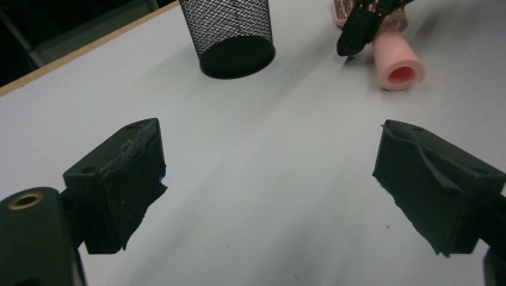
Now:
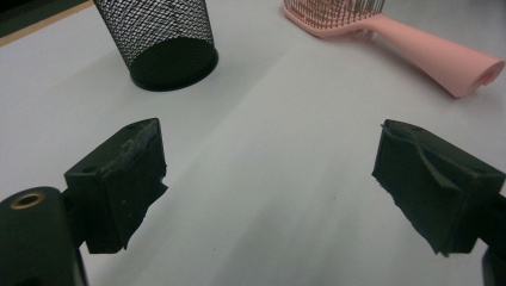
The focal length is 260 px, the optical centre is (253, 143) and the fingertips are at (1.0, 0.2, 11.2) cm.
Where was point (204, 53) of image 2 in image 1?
[263, 48]
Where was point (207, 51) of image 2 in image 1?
[265, 47]
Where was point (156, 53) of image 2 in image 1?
[223, 47]
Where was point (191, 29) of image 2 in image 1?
[254, 27]
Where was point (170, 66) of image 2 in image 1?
[233, 58]
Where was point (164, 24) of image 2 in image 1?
[232, 22]
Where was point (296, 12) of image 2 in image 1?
[341, 13]
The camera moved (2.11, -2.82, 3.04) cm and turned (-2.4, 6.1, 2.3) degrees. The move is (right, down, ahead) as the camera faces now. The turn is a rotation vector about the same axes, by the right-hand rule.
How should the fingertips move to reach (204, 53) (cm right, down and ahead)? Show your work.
Same point in image 1: (263, 48)
Lens distortion: small
Without the rotation = (263, 48) rotated by (2.4, -6.1, -2.3) degrees = (231, 35)
Parallax in x = 231 − 204 = 27 px
Pixels from centre = 231 − 253 = -22 px
Depth = (focal length × move right − pixels from centre × move ahead) ÷ parallax = (260 × 2.11 − (-22) × 3.04) ÷ 27 = (548.6 − (-66.88)) ÷ 27 = 615.48 ÷ 27 = 22.8 cm
Right of the camera = (x − centre x) × depth ÷ focal length = (204 − 253) × 22.8 ÷ 260 = -4.3 cm
Down from the camera = (y − centre y) × depth ÷ focal length = (53 − 143) × 22.8 ÷ 260 = -7.9 cm
From the fingertips = (right, down, depth) − fingertips = (-4.3, -7.9, 22.8) − (1.0, 0.2, 11.2) = (-5.3, -8.1, 11.6) cm
Between the fingers? no
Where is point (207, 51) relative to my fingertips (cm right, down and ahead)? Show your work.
Same point in image 1: (265, 47)
Lens distortion: small
Without the rotation = (265, 47) rotated by (2.4, -6.1, -2.3) degrees = (233, 34)
Parallax in x = 233 − 207 = 26 px
Pixels from centre = 233 − 253 = -20 px
Depth = (focal length × move right − pixels from centre × move ahead) ÷ parallax = (260 × 2.11 − (-20) × 3.04) ÷ 26 = (548.6 − (-60.8)) ÷ 26 = 609.4 ÷ 26 = 23.4 cm
Right of the camera = (x − centre x) × depth ÷ focal length = (207 − 253) × 23.4 ÷ 260 = -4.1 cm
Down from the camera = (y − centre y) × depth ÷ focal length = (51 − 143) × 23.4 ÷ 260 = -8.3 cm
From the fingertips = (right, down, depth) − fingertips = (-4.1, -8.3, 23.4) − (1.0, 0.2, 11.2) = (-5.1, -8.5, 12.2) cm
Between the fingers? no
